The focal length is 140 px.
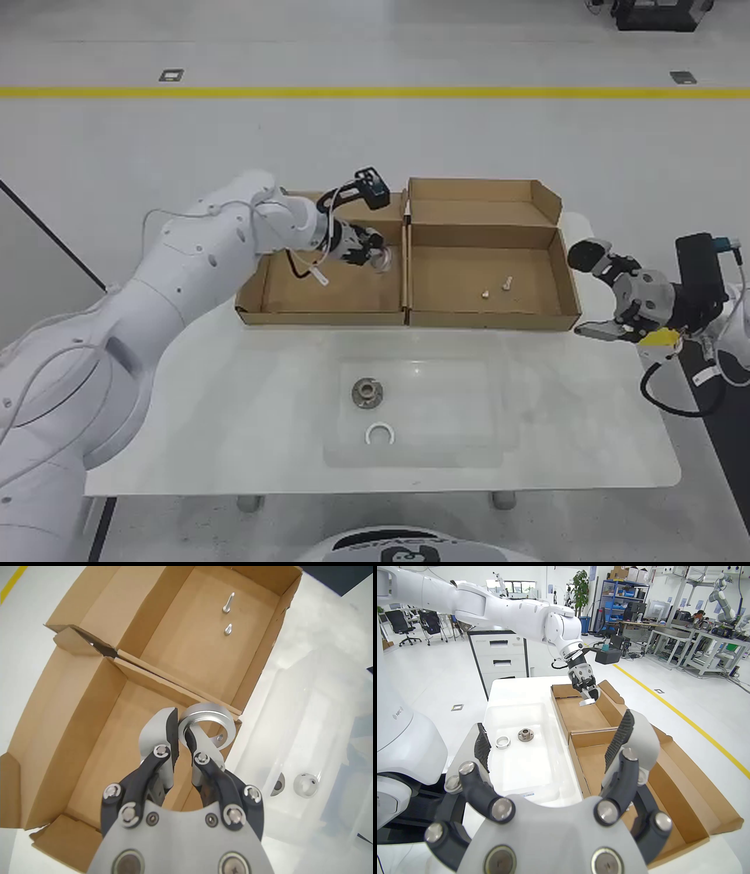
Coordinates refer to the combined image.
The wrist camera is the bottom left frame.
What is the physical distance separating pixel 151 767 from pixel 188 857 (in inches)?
1.70

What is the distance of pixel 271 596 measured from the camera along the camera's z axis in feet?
0.943

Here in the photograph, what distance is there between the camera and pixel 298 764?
279 mm

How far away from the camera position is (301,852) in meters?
0.271

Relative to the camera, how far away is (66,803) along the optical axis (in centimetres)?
24.8

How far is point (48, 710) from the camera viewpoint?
266mm

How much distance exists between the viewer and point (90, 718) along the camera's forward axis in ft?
0.747

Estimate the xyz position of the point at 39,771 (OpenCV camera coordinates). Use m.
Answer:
(-0.219, 0.077, 0.201)

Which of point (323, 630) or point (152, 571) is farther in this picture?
point (323, 630)

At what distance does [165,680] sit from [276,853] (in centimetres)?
41.1

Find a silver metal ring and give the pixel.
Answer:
[207,724]

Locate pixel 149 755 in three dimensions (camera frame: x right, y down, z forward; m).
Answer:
(-0.020, 0.021, 0.085)

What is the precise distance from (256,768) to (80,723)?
32.8 cm

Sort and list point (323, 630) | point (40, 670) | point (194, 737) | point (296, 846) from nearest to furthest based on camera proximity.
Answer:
1. point (194, 737)
2. point (296, 846)
3. point (323, 630)
4. point (40, 670)

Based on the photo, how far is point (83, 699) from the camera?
0.674 ft

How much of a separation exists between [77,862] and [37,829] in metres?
0.092

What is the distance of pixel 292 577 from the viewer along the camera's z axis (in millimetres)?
240

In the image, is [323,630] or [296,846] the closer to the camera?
[296,846]
